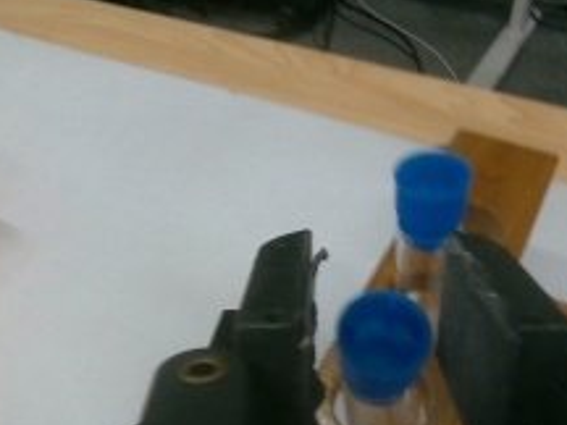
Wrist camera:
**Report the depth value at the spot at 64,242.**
about 29.5 centimeters

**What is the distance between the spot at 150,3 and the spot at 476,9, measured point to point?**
about 94.8 centimeters

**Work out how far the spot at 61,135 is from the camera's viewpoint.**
about 36.1 centimeters

